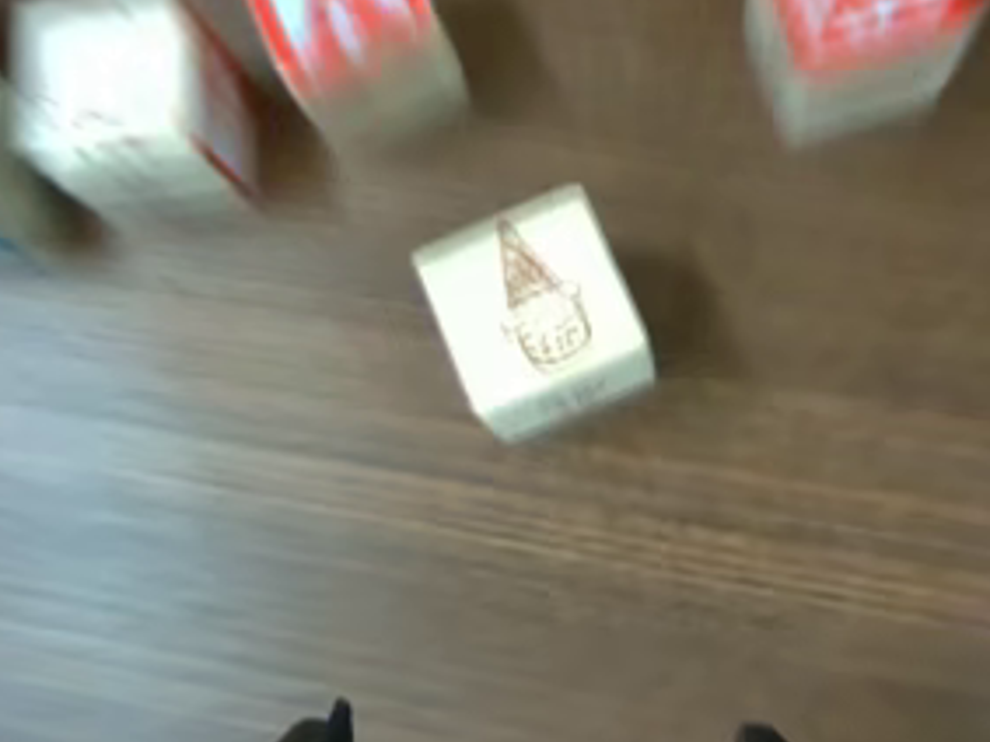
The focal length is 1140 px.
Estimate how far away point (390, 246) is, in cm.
22.9
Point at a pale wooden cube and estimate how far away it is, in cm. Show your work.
Location: (134, 124)
Endpoints: (16, 110), (243, 91)
Apparent span = √((243 − 16)² + (110 − 91)²) = 228 px
Actual span ≈ 4.2 cm
Depth = focal length × actual span / apparent span = 1140 × 4.2 / 228 = 21.0 cm
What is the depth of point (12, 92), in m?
0.225
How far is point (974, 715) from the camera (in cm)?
19.6
